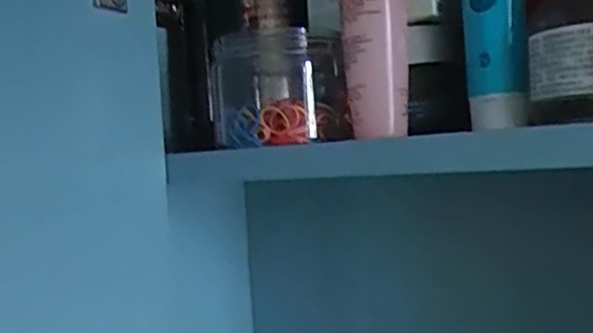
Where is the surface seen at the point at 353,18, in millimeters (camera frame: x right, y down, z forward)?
(28, -72, 296)

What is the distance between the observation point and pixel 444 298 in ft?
1.93

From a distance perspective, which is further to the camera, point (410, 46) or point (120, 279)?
point (120, 279)

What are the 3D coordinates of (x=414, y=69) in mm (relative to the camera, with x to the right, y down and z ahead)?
(60, -49, 310)

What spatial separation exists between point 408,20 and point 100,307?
0.25 m

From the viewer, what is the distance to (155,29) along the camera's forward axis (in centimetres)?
36.4

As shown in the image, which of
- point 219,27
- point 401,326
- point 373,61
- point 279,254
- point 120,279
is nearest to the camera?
point 373,61

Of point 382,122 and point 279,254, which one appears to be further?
point 279,254

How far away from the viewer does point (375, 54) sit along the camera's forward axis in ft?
0.98

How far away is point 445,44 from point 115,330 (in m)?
0.27

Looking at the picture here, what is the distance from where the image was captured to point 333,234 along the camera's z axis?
52.5 cm

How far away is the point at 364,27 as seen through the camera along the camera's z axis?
29.5 cm

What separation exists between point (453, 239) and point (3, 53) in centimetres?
45.4

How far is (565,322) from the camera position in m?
0.61

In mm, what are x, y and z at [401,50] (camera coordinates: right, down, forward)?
(52, -58, 304)

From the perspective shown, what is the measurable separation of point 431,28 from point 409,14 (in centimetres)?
2.2

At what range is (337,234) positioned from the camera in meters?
0.53

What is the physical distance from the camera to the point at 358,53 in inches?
11.70

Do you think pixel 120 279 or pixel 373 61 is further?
pixel 120 279

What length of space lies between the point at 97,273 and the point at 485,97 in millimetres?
238

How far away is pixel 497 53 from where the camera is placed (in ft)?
0.96

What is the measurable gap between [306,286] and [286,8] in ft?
0.78

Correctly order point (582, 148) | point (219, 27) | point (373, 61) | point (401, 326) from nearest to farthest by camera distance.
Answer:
point (582, 148), point (373, 61), point (219, 27), point (401, 326)
